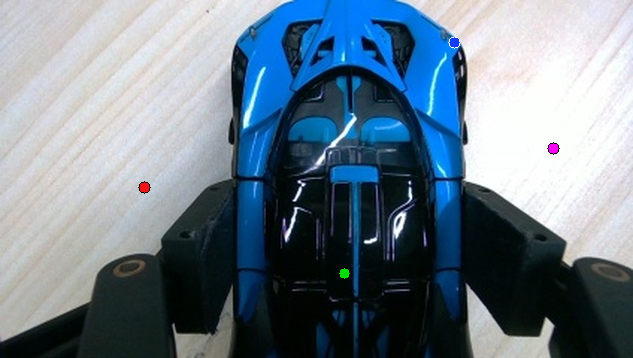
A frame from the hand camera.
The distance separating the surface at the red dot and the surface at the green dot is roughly 3.3 inches.
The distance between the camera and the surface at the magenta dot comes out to 4.4 inches.
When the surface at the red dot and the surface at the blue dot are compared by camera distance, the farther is the surface at the red dot.
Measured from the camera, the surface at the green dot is 2.9 inches away.
